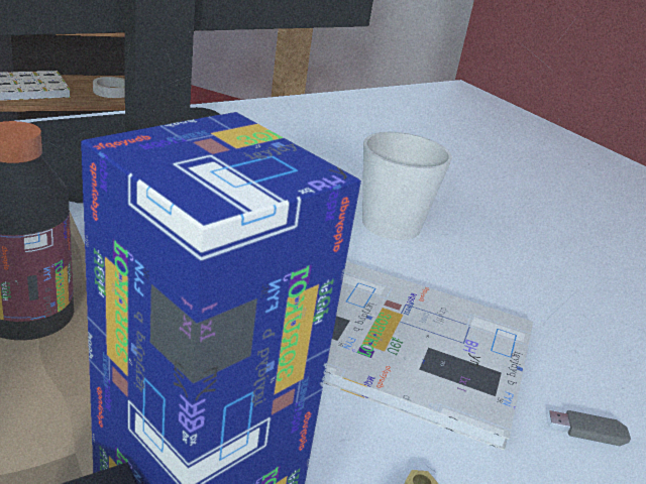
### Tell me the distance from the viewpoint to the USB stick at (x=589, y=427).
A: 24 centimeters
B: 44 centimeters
B

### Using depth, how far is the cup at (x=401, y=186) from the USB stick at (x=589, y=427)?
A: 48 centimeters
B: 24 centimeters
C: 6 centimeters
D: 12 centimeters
B

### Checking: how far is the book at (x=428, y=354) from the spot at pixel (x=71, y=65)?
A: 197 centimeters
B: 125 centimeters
A

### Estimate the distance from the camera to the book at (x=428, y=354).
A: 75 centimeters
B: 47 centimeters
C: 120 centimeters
B

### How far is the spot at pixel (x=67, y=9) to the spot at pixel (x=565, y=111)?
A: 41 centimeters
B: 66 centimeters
B

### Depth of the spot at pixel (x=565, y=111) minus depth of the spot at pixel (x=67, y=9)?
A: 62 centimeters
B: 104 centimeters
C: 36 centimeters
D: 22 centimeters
C

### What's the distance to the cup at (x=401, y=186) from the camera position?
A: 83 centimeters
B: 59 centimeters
B

